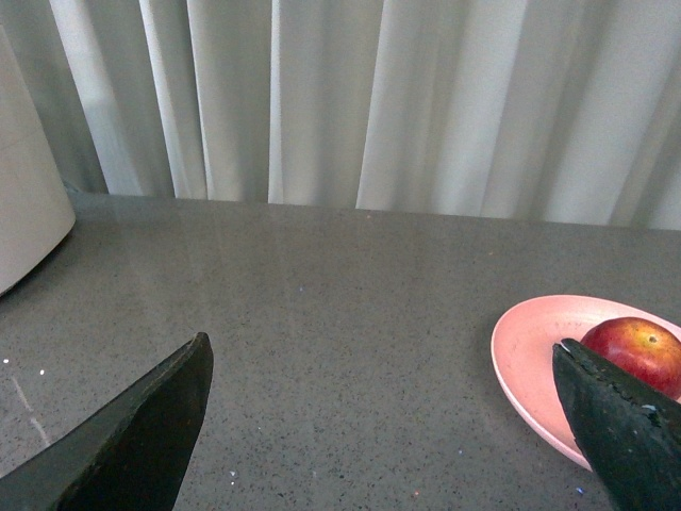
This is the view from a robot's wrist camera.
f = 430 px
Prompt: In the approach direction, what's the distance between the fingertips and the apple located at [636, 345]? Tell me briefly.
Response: Estimated 7 inches.

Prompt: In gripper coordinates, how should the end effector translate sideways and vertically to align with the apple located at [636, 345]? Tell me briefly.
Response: You'd move 9 inches to the right and 6 inches down.

